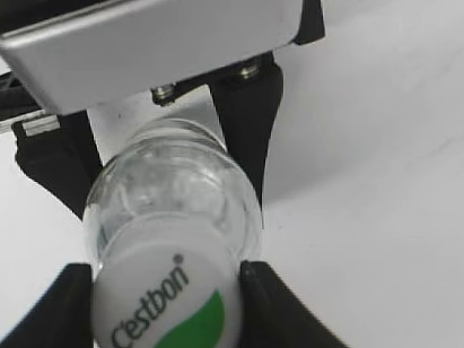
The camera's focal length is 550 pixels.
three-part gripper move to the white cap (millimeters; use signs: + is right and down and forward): (0, -13, -12)
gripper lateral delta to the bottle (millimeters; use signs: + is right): 1
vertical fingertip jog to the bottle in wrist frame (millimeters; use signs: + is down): -21
